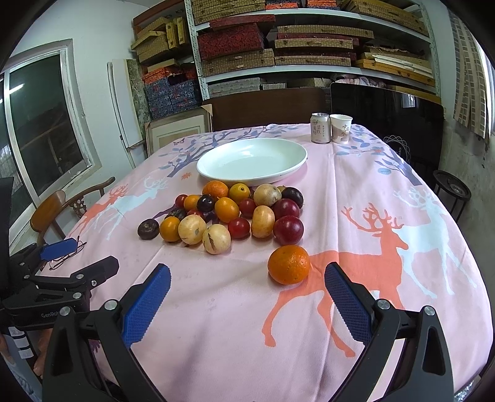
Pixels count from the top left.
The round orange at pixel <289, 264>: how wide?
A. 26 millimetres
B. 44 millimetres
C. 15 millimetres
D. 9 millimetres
B.
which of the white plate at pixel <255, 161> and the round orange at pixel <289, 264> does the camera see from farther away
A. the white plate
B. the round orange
A.
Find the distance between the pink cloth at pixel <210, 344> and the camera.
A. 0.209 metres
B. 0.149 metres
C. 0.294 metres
B.
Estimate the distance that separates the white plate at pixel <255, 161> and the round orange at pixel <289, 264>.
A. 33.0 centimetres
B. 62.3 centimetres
A.
